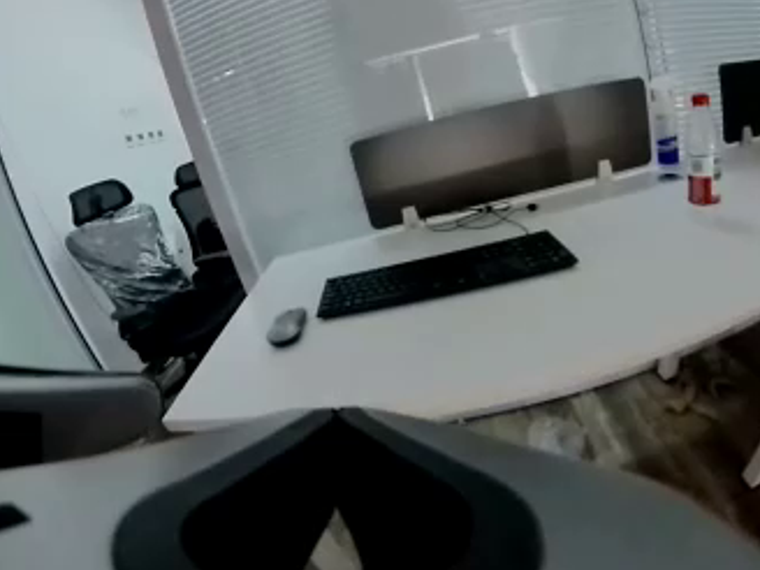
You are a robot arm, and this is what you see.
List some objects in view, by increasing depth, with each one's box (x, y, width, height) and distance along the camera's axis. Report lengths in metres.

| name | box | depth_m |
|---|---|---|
| black keyboard | [315, 232, 262, 88] | 0.559 |
| computer mouse | [266, 308, 42, 40] | 0.589 |
| black desk divider panel | [350, 79, 301, 150] | 0.823 |
| black office chair | [65, 181, 178, 192] | 1.645 |
| black office chair | [169, 162, 70, 121] | 2.345 |

